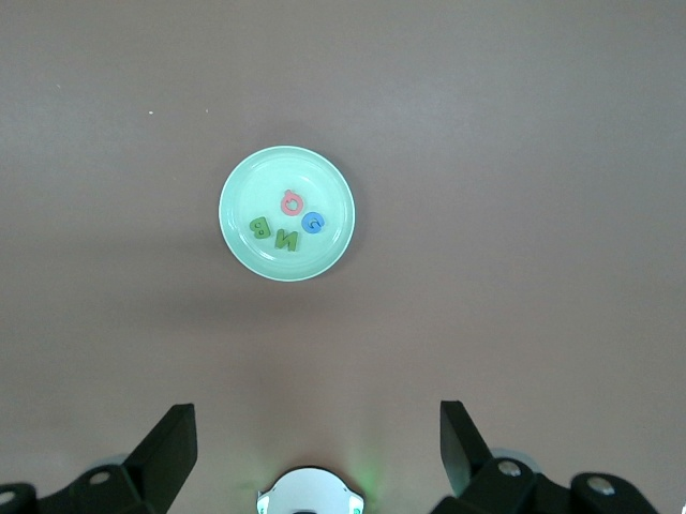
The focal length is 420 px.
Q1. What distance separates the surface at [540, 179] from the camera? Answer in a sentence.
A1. The camera's distance to the surface at [540, 179] comes out to 61.4cm.

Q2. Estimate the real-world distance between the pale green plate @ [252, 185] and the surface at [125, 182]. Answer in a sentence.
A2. A straight line from the pale green plate @ [252, 185] to the surface at [125, 182] would be 19.2cm long.

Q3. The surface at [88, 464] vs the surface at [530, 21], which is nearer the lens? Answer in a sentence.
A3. Of the surface at [88, 464] and the surface at [530, 21], nearest the camera position is the surface at [530, 21].

